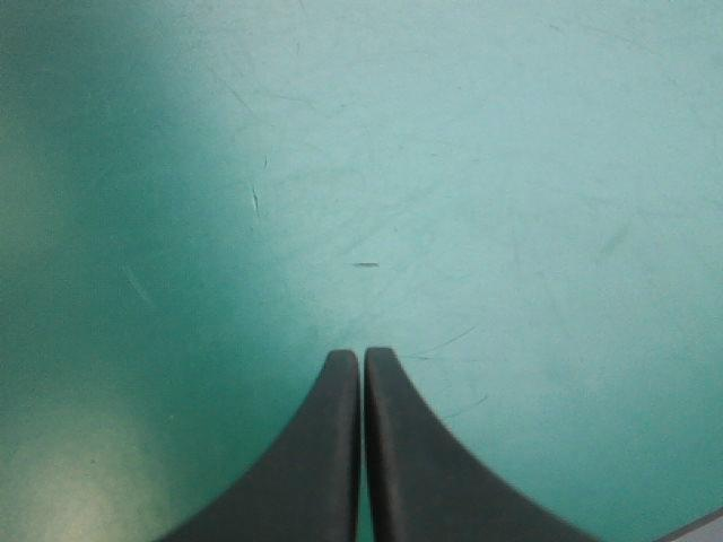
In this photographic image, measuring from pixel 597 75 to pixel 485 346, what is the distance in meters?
0.13

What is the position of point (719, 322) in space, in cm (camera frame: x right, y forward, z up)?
(13.9, 21.7, -3.0)

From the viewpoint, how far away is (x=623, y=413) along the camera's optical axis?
8.12 inches

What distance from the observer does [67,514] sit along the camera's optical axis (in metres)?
0.19

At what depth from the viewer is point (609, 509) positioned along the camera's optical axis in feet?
0.65

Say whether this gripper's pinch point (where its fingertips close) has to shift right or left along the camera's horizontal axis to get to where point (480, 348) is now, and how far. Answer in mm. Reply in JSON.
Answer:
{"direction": "right", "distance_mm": 45}

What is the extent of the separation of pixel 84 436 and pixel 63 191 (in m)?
0.09

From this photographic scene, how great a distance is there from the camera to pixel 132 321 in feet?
0.68

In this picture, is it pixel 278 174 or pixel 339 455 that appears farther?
pixel 278 174

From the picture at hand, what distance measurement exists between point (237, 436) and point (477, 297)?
10.1 centimetres

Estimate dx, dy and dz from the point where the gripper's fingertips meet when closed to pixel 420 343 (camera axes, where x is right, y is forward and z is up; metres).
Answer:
(0.022, 0.089, -0.006)

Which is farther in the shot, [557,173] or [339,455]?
[557,173]

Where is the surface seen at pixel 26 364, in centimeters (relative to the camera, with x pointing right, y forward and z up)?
(-11.7, 20.0, -4.3)

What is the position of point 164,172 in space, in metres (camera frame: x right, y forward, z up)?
(-0.076, 0.221, 0.028)

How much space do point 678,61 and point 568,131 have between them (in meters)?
0.06

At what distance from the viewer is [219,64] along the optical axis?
9.22 inches

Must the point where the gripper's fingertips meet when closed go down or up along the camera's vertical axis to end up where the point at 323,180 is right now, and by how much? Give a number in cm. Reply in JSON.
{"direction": "up", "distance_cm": 5.7}

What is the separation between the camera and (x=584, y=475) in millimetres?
200

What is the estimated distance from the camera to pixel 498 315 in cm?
21.3

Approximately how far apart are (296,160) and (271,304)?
59mm

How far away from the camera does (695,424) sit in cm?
20.7

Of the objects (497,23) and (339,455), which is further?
(497,23)

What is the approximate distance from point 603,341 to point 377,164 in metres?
0.11

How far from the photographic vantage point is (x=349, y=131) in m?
0.23

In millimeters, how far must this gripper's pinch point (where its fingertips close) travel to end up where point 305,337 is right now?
90
